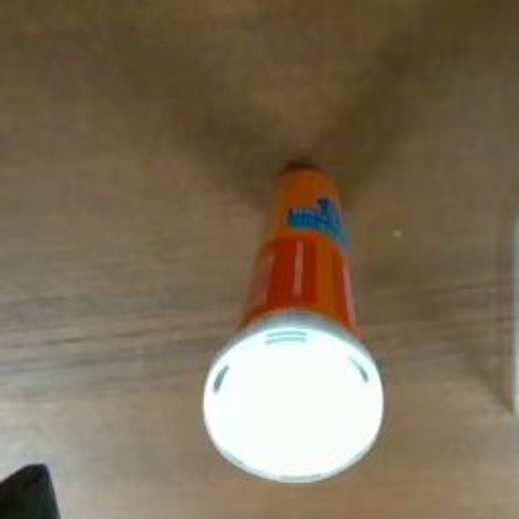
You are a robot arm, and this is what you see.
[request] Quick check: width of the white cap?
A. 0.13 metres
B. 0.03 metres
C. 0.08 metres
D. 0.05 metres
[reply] B
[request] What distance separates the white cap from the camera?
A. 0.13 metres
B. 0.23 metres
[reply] A
